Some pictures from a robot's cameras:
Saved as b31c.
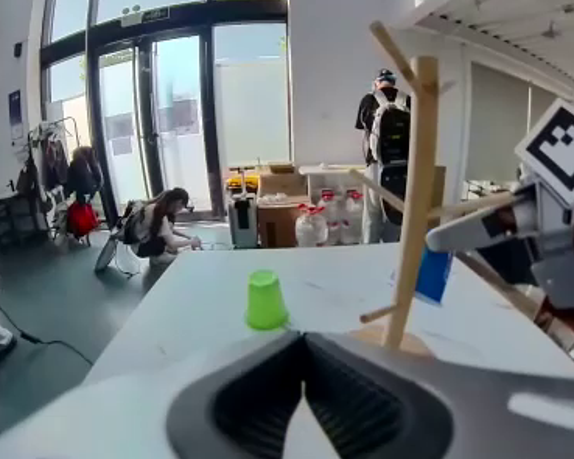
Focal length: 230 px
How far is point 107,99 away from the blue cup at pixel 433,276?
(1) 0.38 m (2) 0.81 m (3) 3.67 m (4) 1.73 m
3
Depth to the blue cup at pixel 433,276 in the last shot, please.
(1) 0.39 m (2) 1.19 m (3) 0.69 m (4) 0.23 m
4
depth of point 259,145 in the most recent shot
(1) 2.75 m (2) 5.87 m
1
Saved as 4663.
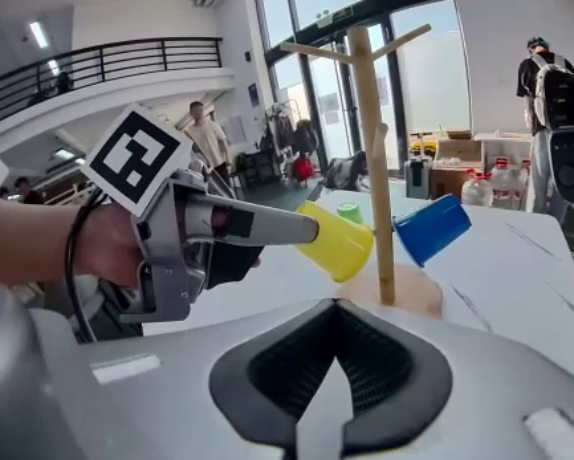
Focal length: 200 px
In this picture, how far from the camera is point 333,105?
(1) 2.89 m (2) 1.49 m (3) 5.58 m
1
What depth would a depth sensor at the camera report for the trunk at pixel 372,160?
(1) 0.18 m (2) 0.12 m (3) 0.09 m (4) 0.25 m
1
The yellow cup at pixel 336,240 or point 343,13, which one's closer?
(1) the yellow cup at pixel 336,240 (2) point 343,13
1
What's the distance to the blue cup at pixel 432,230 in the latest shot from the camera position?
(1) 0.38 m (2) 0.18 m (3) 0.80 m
2
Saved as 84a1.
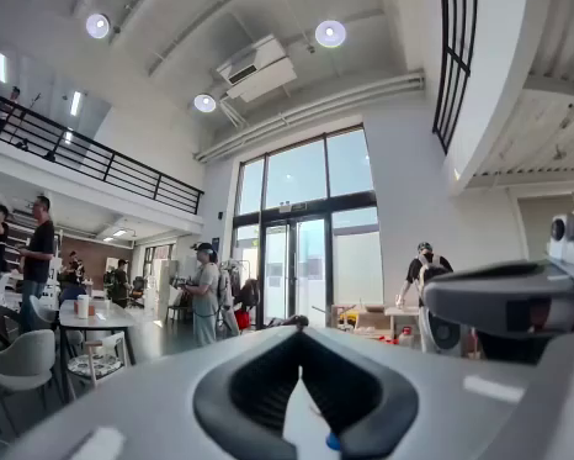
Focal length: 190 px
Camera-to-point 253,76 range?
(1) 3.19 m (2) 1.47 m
1
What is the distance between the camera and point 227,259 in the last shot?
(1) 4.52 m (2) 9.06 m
1
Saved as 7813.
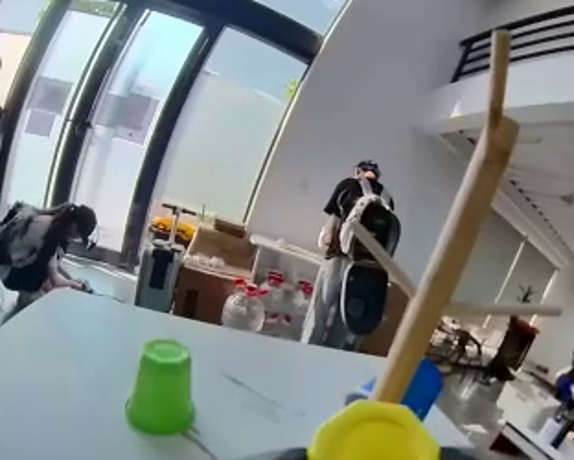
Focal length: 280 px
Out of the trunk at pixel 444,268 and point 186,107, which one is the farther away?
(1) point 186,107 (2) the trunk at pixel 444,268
1
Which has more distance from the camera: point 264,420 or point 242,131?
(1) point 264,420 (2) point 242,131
2
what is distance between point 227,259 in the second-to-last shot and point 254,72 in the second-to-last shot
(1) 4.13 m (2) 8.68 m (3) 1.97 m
1
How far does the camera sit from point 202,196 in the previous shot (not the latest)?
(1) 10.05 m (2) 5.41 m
2
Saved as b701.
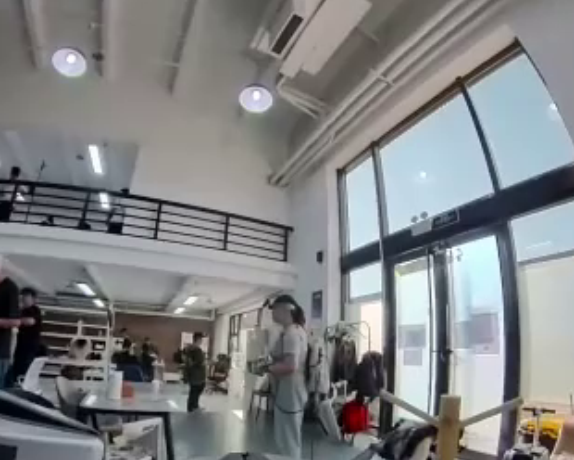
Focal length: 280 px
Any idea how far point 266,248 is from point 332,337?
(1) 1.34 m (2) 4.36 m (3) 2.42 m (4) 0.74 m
3
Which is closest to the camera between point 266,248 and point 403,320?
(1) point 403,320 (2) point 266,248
1
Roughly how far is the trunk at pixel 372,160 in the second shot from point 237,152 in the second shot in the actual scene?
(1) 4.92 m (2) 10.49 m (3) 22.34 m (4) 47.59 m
1
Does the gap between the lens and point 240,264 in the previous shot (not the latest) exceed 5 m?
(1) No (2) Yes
1
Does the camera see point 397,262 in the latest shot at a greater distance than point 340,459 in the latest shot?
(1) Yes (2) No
1
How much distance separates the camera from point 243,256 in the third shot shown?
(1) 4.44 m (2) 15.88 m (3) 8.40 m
1
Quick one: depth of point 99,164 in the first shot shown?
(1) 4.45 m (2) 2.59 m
2
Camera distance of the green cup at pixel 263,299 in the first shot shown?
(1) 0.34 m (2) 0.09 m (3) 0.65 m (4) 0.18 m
1
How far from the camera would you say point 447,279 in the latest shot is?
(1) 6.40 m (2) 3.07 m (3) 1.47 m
2
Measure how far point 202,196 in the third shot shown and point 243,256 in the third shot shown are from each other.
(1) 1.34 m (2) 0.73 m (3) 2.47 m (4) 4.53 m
3
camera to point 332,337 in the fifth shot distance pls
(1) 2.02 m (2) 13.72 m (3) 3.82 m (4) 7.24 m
3
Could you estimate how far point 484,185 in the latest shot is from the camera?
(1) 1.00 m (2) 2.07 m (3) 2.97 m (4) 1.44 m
3
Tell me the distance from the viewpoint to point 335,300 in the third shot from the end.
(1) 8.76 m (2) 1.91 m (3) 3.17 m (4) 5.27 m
3
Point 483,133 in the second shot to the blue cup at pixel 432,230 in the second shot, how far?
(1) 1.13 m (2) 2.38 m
2
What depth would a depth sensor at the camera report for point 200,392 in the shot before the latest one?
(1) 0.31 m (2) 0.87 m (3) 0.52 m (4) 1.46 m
1
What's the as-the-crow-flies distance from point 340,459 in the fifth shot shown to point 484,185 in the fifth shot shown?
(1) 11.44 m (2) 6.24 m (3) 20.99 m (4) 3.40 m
4
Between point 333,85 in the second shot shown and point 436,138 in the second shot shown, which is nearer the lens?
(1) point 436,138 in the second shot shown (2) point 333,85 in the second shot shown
1
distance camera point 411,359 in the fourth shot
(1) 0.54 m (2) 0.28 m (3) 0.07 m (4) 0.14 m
4
